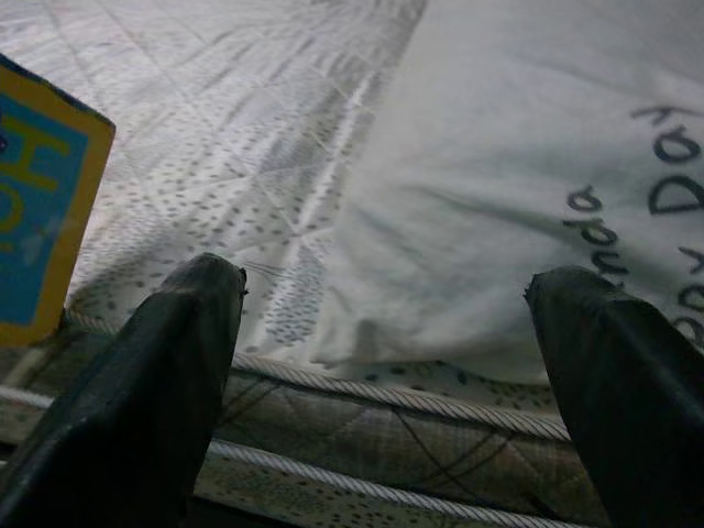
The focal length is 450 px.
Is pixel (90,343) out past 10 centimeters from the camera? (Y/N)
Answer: Y.
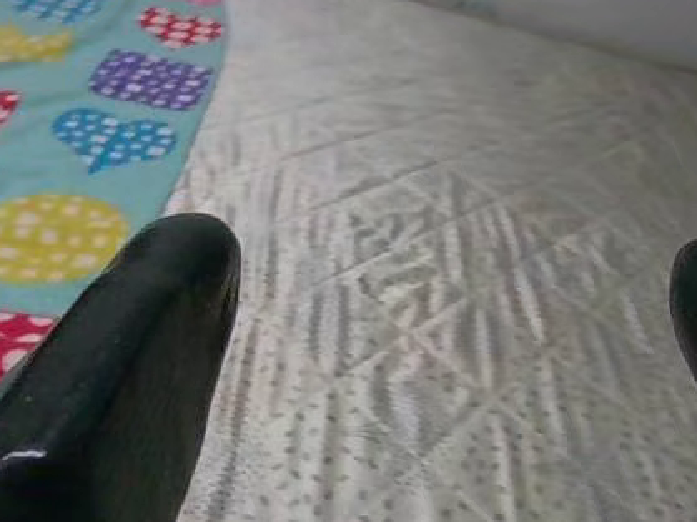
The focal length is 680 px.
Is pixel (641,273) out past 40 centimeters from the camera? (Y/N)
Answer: Y.
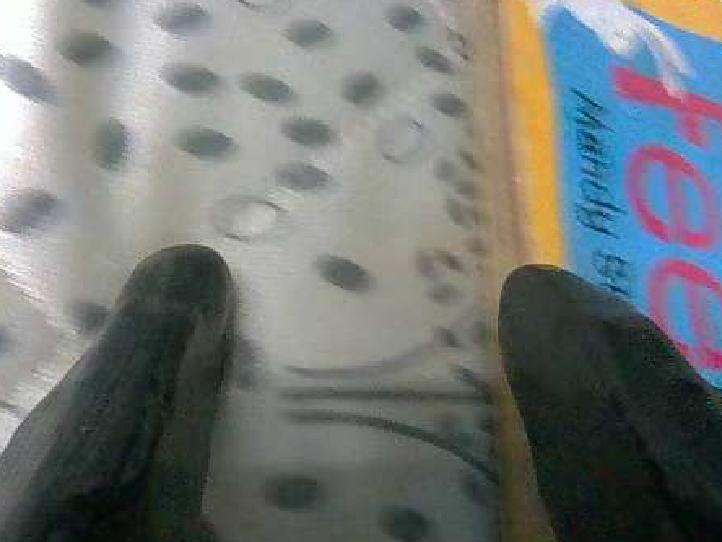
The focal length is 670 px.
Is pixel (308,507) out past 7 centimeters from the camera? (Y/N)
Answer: Y.
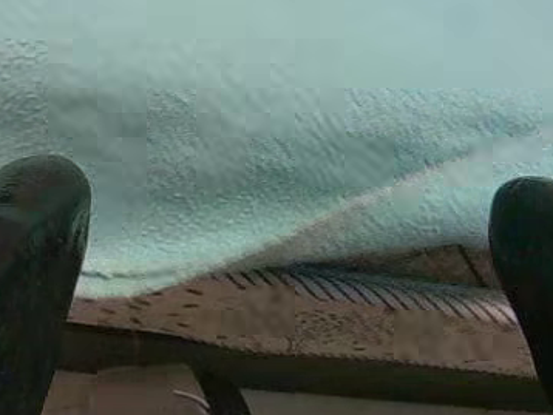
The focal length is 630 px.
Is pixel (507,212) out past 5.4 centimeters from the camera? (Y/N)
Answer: Y.
